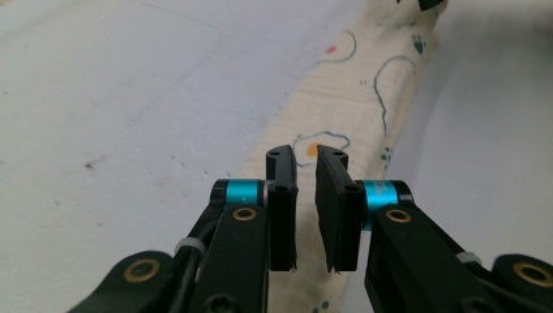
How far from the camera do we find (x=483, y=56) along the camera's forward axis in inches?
10.11

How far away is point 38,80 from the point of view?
22.7cm

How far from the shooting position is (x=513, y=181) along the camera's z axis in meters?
0.174

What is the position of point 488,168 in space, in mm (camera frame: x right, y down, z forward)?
(137, 8, 180)

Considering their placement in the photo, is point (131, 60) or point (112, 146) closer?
point (112, 146)

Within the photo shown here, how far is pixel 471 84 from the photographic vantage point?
0.762 feet

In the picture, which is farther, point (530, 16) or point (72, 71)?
point (530, 16)

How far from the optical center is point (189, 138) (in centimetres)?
19.3

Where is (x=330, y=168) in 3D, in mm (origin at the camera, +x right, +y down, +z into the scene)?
(17, 4, 88)

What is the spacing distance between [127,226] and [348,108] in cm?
14.6

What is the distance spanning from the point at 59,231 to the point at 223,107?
0.413 feet

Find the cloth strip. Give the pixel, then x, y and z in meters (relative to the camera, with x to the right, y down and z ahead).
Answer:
(355,91), at (0.052, -0.042, 0.184)

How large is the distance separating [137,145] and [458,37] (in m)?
0.309

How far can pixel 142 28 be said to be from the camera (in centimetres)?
27.4

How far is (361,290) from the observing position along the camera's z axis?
133mm

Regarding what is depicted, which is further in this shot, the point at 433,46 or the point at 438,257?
the point at 433,46

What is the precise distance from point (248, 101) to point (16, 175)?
0.156 m

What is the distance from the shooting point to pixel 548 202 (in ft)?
0.543
